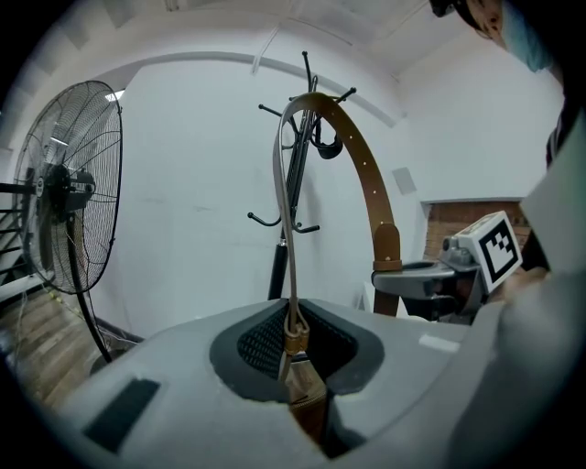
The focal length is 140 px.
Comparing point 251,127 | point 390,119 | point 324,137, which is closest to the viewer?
point 251,127

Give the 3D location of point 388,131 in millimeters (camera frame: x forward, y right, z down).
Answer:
(947, 878, -932)

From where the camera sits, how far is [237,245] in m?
0.678

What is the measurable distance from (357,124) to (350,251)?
0.971 meters

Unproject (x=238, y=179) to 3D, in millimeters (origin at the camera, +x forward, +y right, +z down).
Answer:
(655, -277, -275)

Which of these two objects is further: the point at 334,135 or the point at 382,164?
the point at 382,164

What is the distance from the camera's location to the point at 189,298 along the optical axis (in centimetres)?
61.5

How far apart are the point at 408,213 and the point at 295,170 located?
1.057 metres

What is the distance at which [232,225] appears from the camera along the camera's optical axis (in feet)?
2.175

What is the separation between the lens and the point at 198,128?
558 mm

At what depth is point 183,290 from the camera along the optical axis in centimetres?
60.3

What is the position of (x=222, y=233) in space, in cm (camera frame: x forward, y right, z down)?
(65.0, -35.5, 0.1)

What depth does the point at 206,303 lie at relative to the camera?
0.644 metres

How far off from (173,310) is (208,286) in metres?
0.297

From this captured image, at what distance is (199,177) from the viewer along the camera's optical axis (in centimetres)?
59.3

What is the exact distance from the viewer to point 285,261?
462 millimetres

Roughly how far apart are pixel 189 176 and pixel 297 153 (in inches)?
21.74

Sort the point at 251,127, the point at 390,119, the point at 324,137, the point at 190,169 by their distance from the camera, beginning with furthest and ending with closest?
the point at 390,119
the point at 324,137
the point at 251,127
the point at 190,169

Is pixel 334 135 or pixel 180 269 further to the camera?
pixel 334 135

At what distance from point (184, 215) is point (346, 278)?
1042 millimetres

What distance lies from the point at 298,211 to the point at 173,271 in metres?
0.761

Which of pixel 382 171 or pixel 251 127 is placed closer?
pixel 251 127

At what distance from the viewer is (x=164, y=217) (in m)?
0.553
